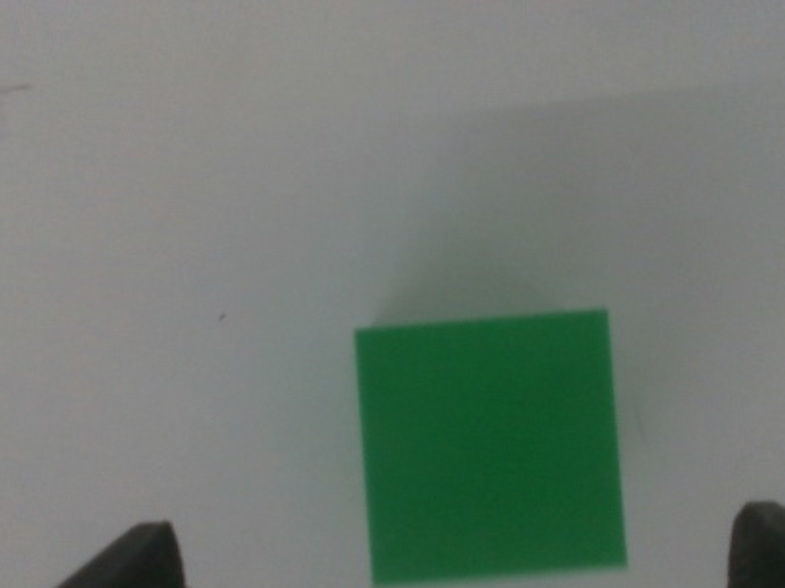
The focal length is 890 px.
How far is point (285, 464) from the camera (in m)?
0.221
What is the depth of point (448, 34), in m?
0.223
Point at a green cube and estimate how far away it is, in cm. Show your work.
Location: (486, 391)
Edge pixels: (480, 321), (500, 575)
Size in the image = √((500 − 480)² + (575 − 321)²) = 255 px
Physical size ≈ 4.9 cm
Depth = focal length × physical size ÷ size in the image = 890 × 4.9 ÷ 255 = 17.1 cm
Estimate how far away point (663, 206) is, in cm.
22.3
